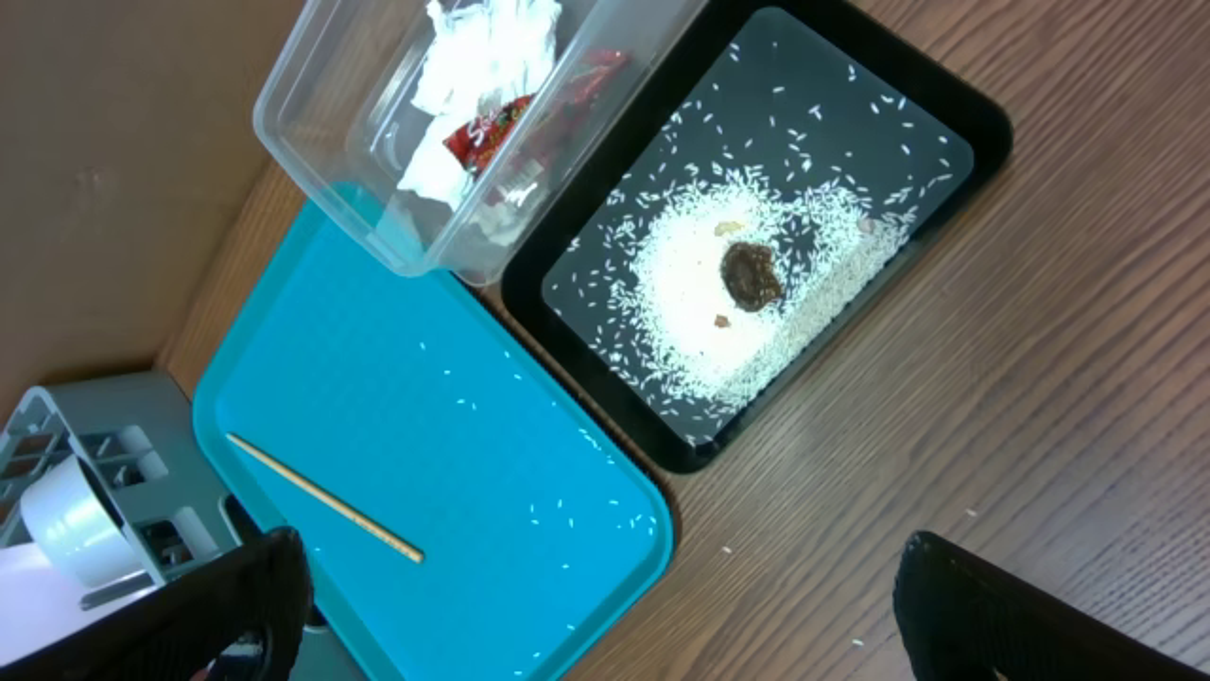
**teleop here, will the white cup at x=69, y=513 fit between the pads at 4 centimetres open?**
no

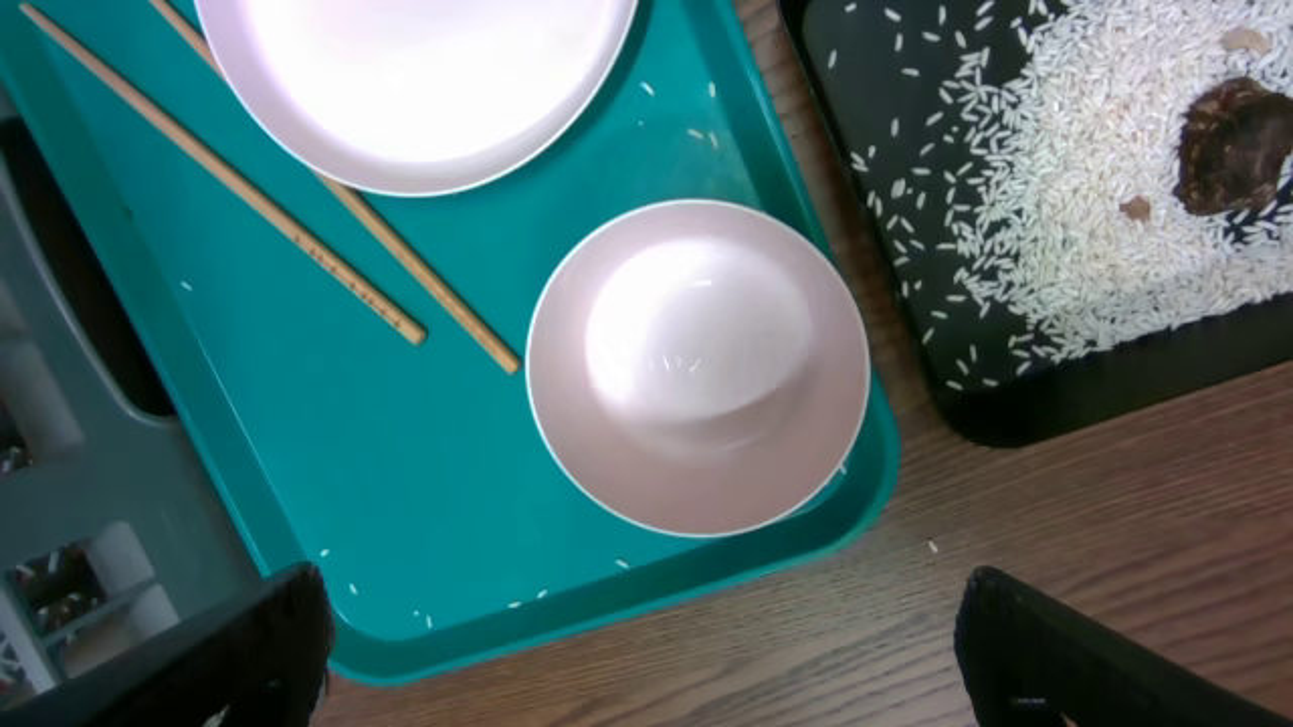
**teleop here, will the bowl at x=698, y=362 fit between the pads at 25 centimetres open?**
yes

